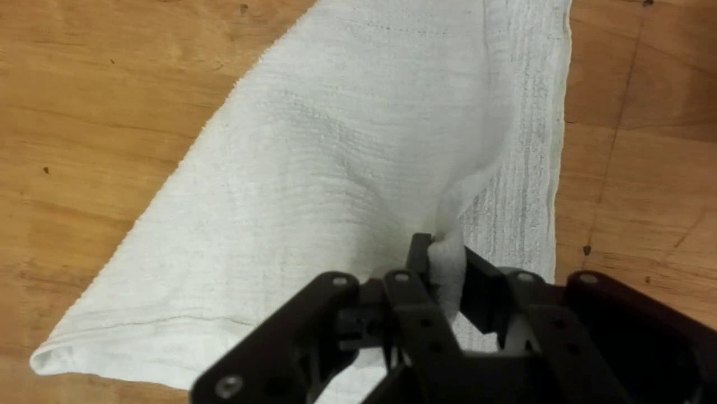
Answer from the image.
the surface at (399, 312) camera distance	10cm.
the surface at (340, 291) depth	12cm.
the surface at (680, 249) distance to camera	26cm.
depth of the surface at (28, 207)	31cm.
